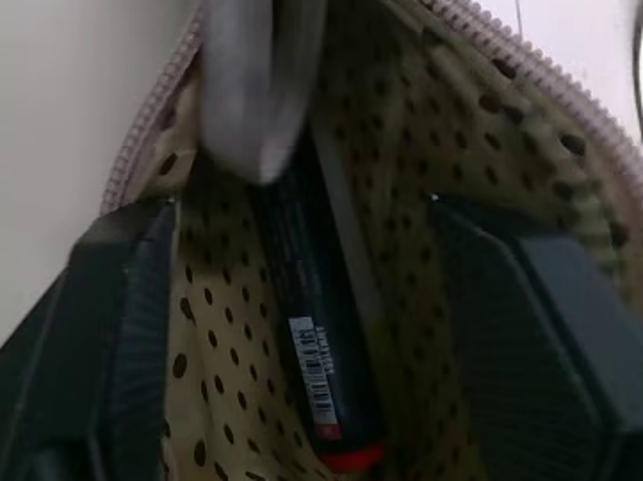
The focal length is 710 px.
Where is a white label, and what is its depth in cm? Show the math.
Position in the image: (310, 344)
Edges: (304, 317), (331, 424)
Span in pixels = √((331 − 304)² + (424 − 317)²) = 110 px
Actual span ≈ 2.2 cm
Distance = focal length × actual span / span in pixels = 710 × 2.2 / 110 = 14.2 cm
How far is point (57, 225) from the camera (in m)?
0.150
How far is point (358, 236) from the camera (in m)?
0.149
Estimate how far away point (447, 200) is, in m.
0.107
